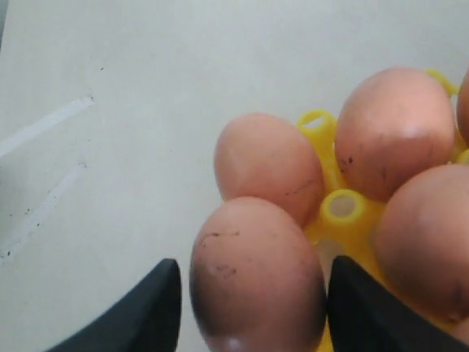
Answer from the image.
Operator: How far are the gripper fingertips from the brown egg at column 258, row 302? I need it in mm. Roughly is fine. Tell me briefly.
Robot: Estimated at 18 millimetres.
